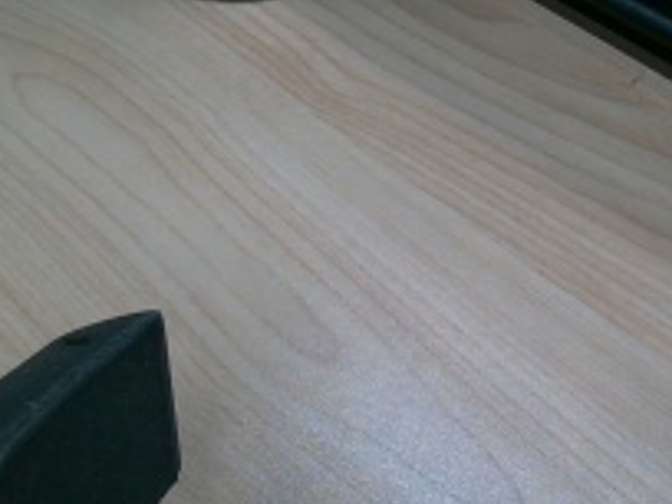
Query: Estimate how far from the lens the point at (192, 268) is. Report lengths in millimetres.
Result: 102 millimetres
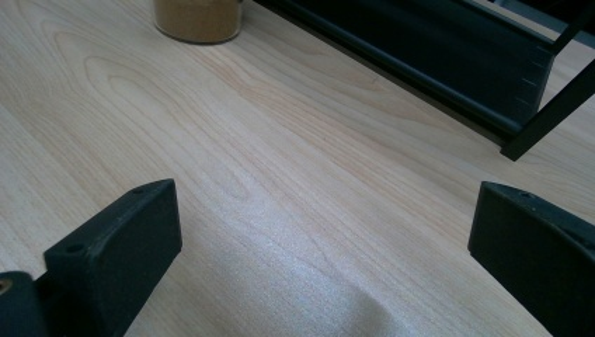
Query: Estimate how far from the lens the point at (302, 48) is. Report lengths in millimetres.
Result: 155 millimetres
